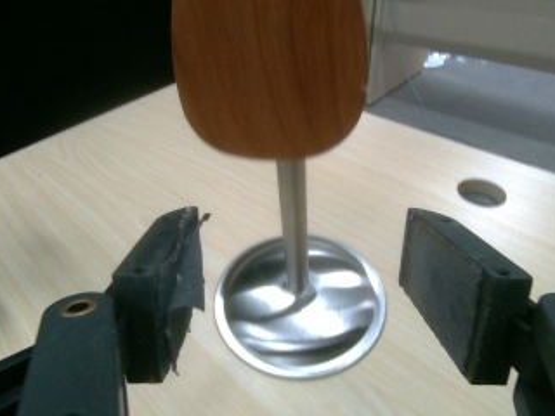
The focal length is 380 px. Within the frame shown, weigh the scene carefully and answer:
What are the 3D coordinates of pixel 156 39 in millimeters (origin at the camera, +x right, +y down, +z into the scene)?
(-378, -530, 1164)

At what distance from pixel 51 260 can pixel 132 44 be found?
0.929 m

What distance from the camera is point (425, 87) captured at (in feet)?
6.657

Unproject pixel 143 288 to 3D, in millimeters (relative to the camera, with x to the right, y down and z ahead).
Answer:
(-25, 15, 68)

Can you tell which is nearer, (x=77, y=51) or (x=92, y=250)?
(x=92, y=250)

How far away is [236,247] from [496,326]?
0.322 metres

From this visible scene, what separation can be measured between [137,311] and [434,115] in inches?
77.30

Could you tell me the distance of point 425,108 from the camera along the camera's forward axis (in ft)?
6.117

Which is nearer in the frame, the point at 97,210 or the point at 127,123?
the point at 97,210

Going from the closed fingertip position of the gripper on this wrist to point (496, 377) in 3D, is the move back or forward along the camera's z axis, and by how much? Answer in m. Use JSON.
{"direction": "back", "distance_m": 0.040}

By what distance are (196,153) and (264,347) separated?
12.06 inches

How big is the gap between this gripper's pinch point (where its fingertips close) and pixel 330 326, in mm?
215

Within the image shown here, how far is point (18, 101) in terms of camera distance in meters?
0.918

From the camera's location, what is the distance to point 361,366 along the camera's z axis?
28.3cm

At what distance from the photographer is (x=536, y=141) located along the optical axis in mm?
1599

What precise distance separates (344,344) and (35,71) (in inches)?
40.08

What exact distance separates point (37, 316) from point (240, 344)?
190mm

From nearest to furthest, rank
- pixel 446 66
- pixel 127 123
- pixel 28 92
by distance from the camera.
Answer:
pixel 127 123, pixel 28 92, pixel 446 66

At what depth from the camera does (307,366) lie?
0.924 feet

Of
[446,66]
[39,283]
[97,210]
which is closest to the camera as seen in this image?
[39,283]

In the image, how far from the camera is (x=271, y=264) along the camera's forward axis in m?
0.355

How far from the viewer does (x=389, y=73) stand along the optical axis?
6.220 ft

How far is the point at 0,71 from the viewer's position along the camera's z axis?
0.865 meters

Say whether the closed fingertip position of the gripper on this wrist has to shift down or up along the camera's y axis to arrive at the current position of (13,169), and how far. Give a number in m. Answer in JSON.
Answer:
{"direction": "up", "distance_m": 0.061}

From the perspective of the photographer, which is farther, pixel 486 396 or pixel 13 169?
pixel 13 169

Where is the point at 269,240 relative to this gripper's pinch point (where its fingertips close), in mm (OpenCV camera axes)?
(-14, 26, 267)

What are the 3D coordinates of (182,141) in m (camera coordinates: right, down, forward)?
(-0.137, -0.097, 0.542)
